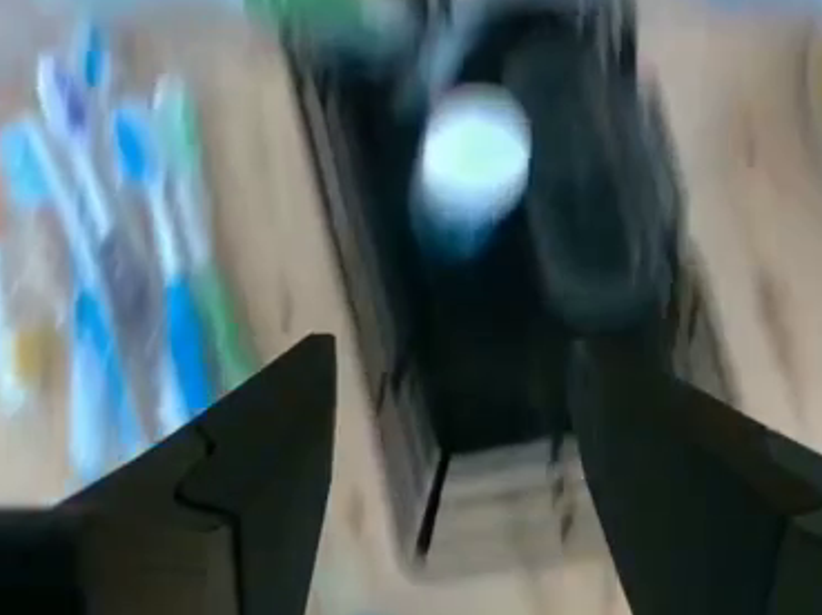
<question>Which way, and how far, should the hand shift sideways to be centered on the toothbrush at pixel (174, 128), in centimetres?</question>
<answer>left by 8.4</answer>
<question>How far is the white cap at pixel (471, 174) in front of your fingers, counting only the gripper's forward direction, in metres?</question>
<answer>0.051</answer>
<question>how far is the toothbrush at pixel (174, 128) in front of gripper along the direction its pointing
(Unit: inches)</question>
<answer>6.0</answer>
